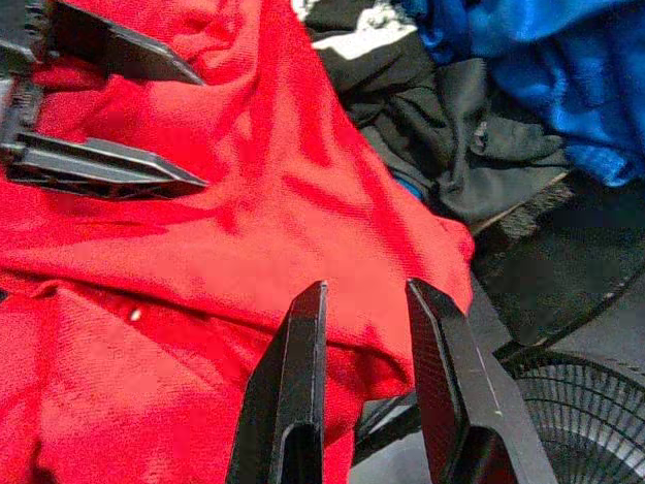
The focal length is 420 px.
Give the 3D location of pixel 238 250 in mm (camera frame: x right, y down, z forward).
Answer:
(-35, 3, 174)

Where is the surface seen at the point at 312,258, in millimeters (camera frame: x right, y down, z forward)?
(-4, 7, 177)

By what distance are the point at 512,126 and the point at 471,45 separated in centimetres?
4.9

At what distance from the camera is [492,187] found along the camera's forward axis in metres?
0.228

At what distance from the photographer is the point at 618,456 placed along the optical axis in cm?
35.6

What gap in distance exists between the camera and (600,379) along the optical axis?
0.369 m

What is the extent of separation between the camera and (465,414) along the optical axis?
6.7cm

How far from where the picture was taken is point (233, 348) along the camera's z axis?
0.522ft

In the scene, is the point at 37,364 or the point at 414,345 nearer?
the point at 414,345

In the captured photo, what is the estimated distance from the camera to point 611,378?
363mm

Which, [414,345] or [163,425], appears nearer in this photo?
[414,345]

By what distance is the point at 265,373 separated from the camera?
7.7 centimetres

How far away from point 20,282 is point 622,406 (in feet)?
1.424

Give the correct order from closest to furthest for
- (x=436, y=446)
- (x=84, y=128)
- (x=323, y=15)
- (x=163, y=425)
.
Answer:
(x=436, y=446), (x=163, y=425), (x=84, y=128), (x=323, y=15)

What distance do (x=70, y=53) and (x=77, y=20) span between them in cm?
1.7

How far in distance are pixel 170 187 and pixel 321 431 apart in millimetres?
133

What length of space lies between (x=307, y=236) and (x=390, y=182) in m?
0.053

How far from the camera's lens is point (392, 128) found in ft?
0.772

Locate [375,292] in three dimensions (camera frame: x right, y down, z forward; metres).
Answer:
(0.021, 0.021, 0.171)

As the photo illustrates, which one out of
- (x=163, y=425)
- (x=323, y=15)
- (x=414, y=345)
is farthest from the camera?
(x=323, y=15)

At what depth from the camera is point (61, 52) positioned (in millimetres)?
184

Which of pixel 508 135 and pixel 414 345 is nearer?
pixel 414 345

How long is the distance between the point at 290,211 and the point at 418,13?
0.135 m
